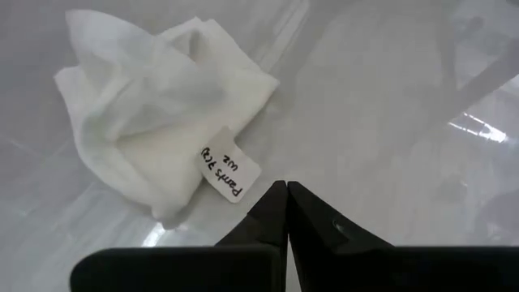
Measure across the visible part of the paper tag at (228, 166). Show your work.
Actual span ≈ 3.6 cm
Opposite edges: (211, 184), (242, 152)
Apparent span = sqrt((242 - 211)^2 + (184 - 152)^2) = 45 px
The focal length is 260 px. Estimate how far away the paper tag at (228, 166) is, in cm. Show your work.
Depth = focal length * actual span / apparent span = 260 * 3.6 / 45 = 20.8 cm
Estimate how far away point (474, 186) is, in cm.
24.4
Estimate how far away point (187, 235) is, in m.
0.183
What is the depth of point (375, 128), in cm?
25.7
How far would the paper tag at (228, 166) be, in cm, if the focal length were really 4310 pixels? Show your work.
Depth = focal length * actual span / apparent span = 4310 * 3.6 / 45 = 344.8 cm
